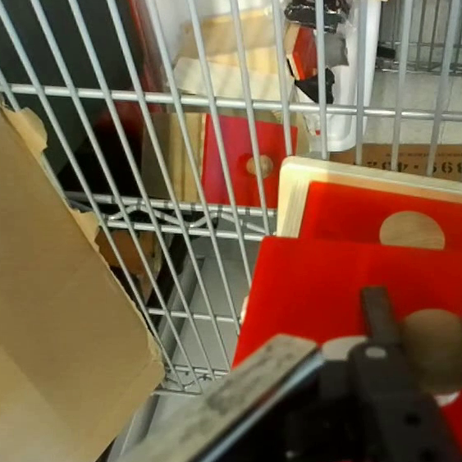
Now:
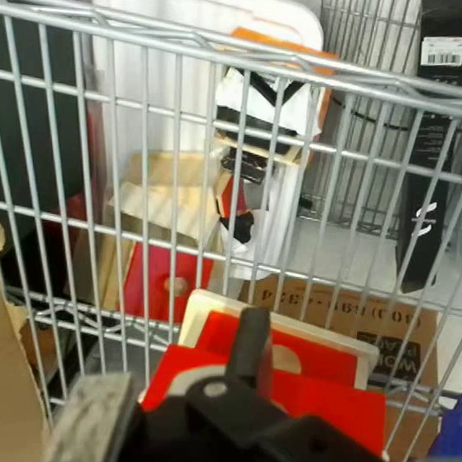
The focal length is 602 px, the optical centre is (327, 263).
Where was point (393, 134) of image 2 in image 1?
out of view
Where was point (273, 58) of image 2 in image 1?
out of view
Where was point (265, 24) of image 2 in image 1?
out of view
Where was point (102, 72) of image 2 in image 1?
out of view
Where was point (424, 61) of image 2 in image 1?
out of view
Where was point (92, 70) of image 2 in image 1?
out of view
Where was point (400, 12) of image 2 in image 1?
out of view
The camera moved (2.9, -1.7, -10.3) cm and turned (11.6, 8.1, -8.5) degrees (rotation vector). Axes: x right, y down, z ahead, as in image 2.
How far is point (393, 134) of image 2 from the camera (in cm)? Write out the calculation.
In image 1: out of view, so can't triangulate
Estimated depth ≈ 109.0 cm
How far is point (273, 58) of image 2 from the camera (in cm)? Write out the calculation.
In image 1: out of view, so can't triangulate
Estimated depth ≈ 35.0 cm
